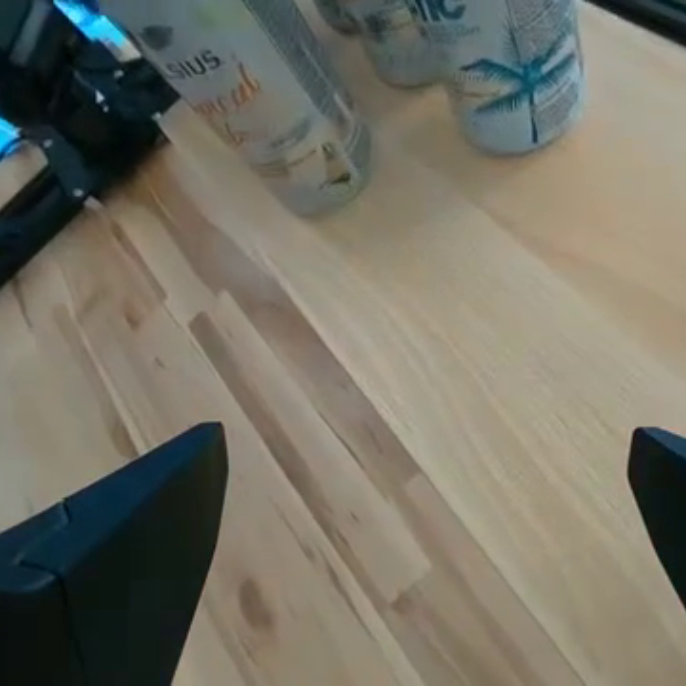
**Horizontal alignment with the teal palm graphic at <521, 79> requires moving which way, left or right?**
right

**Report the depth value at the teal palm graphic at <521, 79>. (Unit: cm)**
22.8 cm

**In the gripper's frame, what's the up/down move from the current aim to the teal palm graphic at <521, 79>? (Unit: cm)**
6.7 cm up

